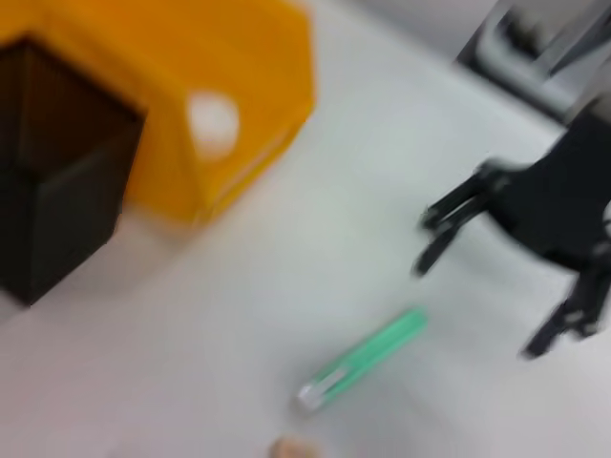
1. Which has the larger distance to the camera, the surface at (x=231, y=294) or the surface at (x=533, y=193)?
The surface at (x=231, y=294)
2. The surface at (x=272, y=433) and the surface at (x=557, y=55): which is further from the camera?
The surface at (x=557, y=55)
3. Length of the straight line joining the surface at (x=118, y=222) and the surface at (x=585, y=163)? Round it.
11 inches
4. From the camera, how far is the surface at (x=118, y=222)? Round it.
14 inches
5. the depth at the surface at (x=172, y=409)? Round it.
12 inches
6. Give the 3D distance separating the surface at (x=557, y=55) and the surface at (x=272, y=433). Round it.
72 inches
